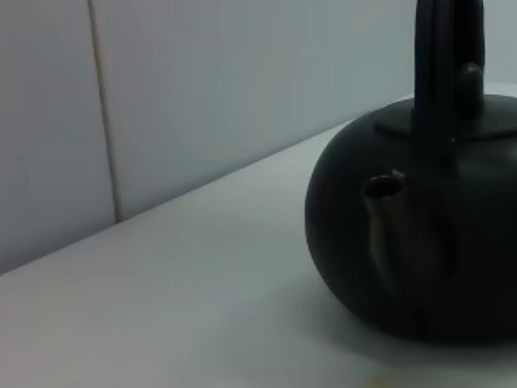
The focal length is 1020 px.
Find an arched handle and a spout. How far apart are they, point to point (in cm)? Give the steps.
Arched handle: pixel (450, 46), depth: about 37.3 cm
Spout: pixel (410, 255), depth: about 37.8 cm
Offset across the image: about 7.8 cm
Depth offset = 37.8 - 37.3 = 0.5 cm
Straight-line distance = sqrt(offset across the image^2 + depth offset^2) = sqrt(7.8^2 + 0.5^2) = 7.8 cm
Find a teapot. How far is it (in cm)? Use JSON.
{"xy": [462, 206], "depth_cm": 37.3}
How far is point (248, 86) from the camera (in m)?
0.67
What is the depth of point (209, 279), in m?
0.51
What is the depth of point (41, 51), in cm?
53.1
